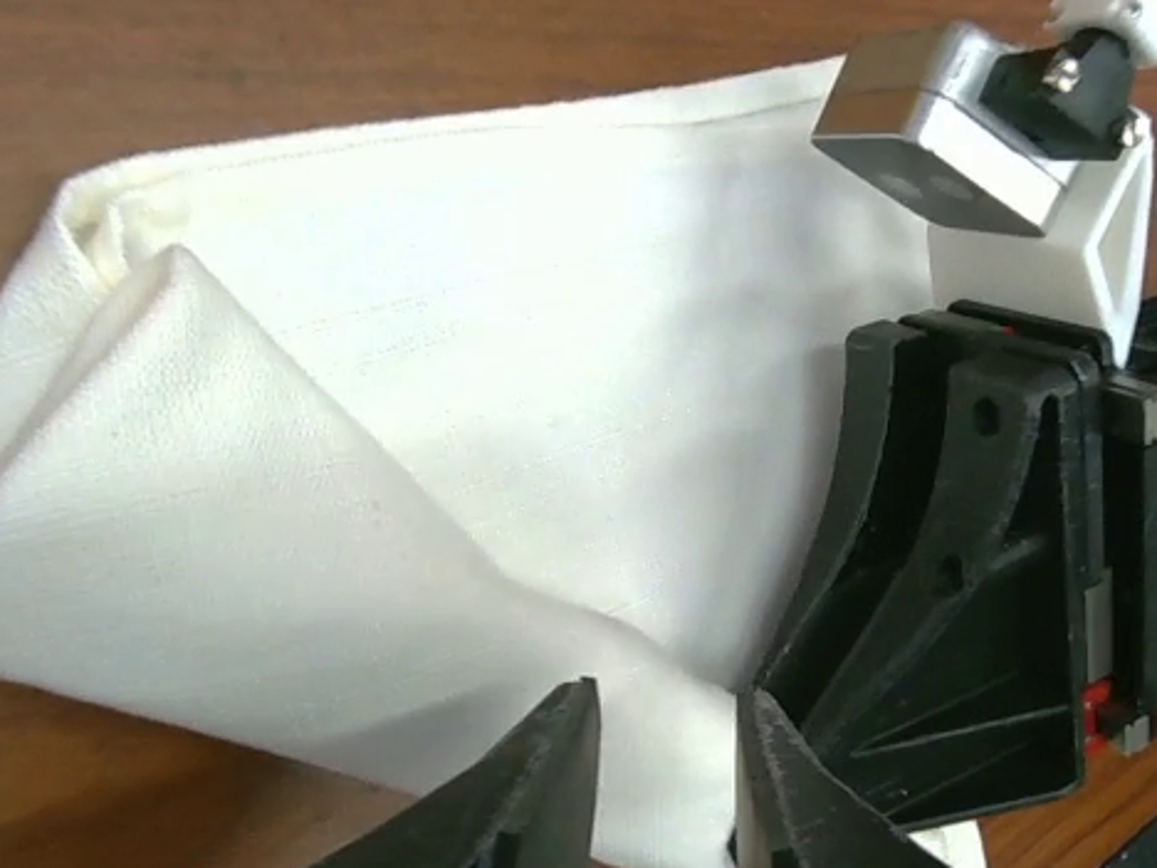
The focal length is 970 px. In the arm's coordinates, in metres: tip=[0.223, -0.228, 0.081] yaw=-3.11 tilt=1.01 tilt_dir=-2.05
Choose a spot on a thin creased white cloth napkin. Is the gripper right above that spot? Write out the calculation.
Thin creased white cloth napkin: at (347, 438)
Spot straight below the gripper: (514, 674)
Gap right in the image: about -0.032 m
Gap up in the image: about 0.043 m
Image right, in the arm's axes = (cos(yaw), sin(yaw)) = (cos(-3.11), sin(-3.11)) = (-1.000, -0.032)
Image up, in the arm's axes = (-sin(yaw), cos(yaw)) = (0.032, -1.000)
Move = gap right * image right + gap up * image up = -0.032 * (-1.000, -0.032) + 0.043 * (0.032, -1.000) = (0.033, -0.042) m
New position = tip + move = (0.223, -0.228) + (0.033, -0.042) = (0.256, -0.270) m
Length of the move = sqrt(0.033^2 + (-0.042)^2) = 0.053 m
Lined up (within 0.02 m)? 0.053 >= 0.02, so no
